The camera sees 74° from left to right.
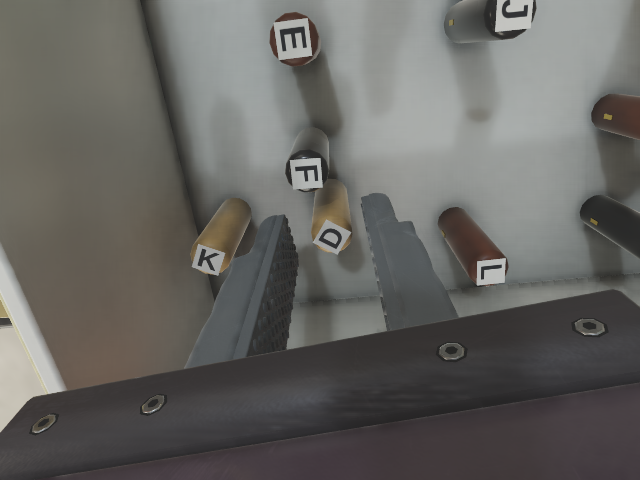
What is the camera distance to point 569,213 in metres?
0.236

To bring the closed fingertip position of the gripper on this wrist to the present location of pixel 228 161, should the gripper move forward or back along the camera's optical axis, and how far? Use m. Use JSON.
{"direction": "forward", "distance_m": 0.042}

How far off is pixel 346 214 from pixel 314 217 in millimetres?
14

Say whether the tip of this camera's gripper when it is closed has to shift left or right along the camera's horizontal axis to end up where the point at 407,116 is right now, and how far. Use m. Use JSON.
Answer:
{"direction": "right", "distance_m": 0.041}

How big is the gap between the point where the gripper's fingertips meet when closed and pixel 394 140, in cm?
6.9

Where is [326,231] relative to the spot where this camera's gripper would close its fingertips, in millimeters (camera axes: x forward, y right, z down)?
(-8, -1, 1)

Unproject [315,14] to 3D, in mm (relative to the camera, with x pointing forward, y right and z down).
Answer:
(199, -2, -106)

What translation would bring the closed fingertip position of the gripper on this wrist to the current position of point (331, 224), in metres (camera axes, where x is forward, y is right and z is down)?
(-0.009, 0.001, -0.002)

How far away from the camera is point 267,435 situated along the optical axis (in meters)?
0.060

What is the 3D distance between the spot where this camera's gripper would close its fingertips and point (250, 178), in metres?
0.068

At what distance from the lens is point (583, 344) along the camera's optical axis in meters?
0.061

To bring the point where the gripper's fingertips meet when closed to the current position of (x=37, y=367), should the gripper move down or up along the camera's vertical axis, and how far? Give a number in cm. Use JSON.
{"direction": "down", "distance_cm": 4.0}

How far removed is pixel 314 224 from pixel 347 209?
2.3 cm

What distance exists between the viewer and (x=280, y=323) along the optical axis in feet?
0.433

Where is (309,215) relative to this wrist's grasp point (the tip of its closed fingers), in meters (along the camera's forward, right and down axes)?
(0.054, -0.010, -0.009)

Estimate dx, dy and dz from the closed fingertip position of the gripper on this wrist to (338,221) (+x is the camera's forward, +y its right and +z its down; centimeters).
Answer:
(-0.9, 0.4, -0.3)

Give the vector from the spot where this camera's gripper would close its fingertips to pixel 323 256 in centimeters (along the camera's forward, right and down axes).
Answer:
(6.4, -0.2, 1.4)

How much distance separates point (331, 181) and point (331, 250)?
5.7cm

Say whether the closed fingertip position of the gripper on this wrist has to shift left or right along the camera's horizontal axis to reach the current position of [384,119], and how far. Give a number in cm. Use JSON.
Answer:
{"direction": "right", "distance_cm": 2.9}

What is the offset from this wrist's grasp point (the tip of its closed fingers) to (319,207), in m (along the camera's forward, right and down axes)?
(0.007, -0.004, -0.010)
